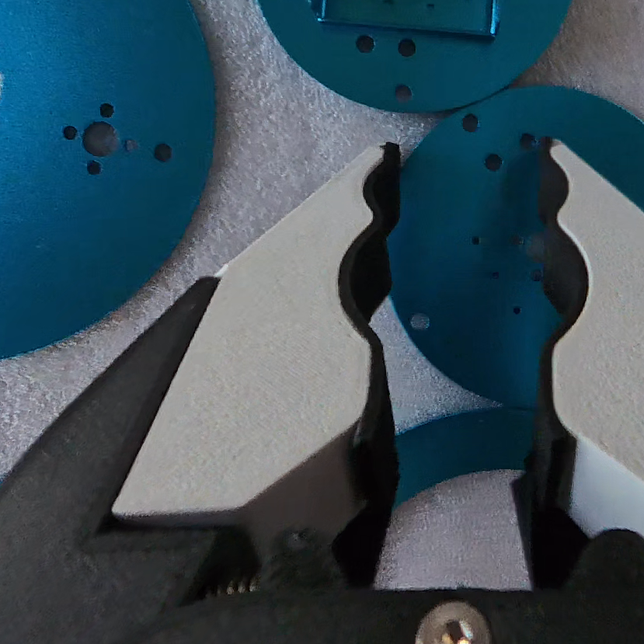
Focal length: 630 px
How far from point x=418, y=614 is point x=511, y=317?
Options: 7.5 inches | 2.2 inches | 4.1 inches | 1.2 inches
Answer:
4.1 inches
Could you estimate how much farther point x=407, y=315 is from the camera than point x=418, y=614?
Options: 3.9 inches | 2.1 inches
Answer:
3.9 inches
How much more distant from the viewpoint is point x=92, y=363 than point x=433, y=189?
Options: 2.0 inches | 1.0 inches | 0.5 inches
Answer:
1.0 inches
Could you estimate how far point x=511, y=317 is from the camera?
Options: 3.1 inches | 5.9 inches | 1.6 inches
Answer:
5.9 inches
